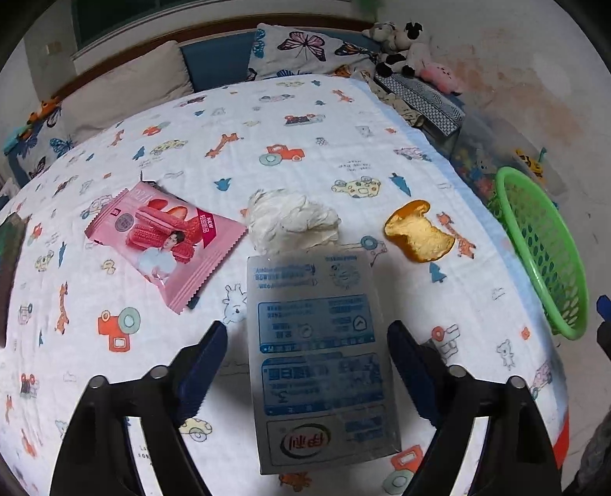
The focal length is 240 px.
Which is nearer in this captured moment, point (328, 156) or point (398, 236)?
point (398, 236)

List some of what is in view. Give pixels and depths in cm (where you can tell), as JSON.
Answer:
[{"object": "cartoon-print bedspread", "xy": [305, 124], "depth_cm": 26.8}, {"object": "green perforated plastic basket", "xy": [547, 253]}, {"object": "grey-blue milk carton", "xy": [319, 365], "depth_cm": 9.3}]

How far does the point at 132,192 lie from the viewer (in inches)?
6.28

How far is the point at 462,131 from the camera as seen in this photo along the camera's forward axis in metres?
0.63

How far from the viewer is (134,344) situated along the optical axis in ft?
0.41

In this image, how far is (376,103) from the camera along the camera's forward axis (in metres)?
0.33

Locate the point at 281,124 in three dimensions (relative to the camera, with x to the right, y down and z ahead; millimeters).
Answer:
(-29, -152, 266)

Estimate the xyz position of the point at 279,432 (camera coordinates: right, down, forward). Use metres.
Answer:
(-0.010, 0.074, 0.075)

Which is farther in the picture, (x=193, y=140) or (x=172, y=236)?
(x=193, y=140)

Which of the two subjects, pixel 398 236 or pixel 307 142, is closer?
pixel 398 236

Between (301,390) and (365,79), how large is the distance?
44.40 inches

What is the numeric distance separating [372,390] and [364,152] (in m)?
0.23

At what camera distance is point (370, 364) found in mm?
95

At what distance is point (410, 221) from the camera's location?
16.9 cm

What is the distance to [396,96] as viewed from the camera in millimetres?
838

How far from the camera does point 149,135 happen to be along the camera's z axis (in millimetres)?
262

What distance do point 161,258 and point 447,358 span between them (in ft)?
0.67

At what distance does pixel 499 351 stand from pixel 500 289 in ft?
0.19
